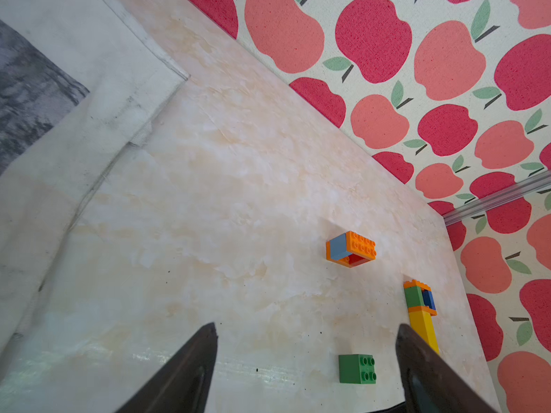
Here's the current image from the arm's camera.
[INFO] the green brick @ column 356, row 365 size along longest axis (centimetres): 4.8
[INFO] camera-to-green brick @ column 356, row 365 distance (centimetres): 32.3
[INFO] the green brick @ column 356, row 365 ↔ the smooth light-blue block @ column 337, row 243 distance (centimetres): 16.5
